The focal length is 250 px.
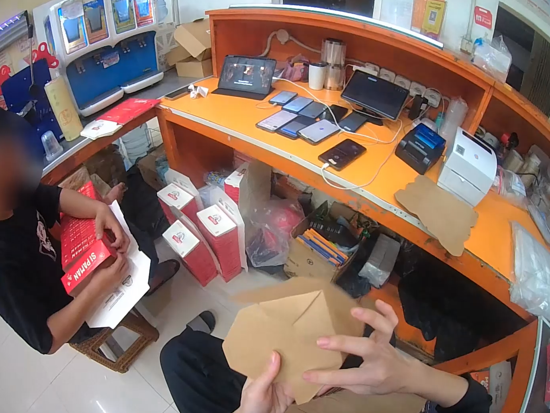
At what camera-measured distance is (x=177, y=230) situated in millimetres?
1100

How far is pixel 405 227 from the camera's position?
1.988 ft

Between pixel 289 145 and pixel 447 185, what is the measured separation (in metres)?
0.53

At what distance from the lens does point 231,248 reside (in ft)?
3.90

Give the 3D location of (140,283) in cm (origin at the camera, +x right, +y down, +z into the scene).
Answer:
(-37.4, 21.3, 58.6)

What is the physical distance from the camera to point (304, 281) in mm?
1051

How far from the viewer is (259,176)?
1.11 metres

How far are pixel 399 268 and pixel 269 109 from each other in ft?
3.48

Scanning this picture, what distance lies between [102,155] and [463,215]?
2106mm

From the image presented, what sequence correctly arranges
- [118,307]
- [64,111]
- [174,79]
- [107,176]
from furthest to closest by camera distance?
[107,176] → [174,79] → [64,111] → [118,307]

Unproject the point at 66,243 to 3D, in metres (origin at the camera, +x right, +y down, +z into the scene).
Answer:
(-0.663, 0.107, 0.565)

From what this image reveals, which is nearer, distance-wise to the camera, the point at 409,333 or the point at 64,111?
the point at 64,111

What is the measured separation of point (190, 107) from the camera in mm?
929

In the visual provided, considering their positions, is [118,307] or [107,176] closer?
[118,307]

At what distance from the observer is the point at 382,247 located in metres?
1.19

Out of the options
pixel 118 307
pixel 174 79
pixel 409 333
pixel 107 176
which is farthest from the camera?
pixel 107 176

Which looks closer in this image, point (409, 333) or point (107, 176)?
point (409, 333)

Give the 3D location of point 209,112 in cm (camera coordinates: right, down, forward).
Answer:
(-25.7, -38.1, 90.7)

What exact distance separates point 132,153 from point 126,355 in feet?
6.25

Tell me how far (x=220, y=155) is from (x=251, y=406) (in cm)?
149.3

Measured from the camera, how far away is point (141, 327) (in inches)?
37.92

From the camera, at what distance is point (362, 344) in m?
0.17

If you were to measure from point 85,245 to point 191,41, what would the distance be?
1152mm
